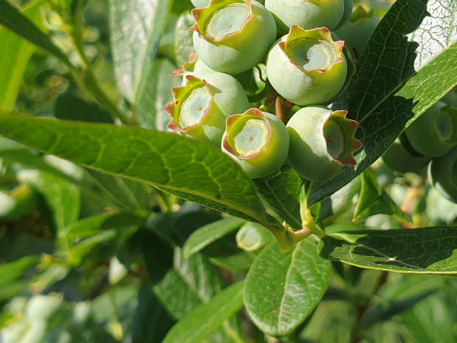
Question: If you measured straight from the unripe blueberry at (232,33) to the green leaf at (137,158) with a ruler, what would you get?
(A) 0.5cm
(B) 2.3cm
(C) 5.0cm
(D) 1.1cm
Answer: B

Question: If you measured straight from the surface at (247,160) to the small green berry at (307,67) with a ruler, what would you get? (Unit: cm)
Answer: 1.6cm

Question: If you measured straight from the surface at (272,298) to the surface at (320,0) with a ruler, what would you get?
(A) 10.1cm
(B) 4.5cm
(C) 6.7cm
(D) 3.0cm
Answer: B

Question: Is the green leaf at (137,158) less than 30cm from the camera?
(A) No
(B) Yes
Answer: B

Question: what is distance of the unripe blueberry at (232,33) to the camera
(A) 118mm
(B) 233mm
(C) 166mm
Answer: A

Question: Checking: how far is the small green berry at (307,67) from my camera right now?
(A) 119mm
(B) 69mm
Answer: A

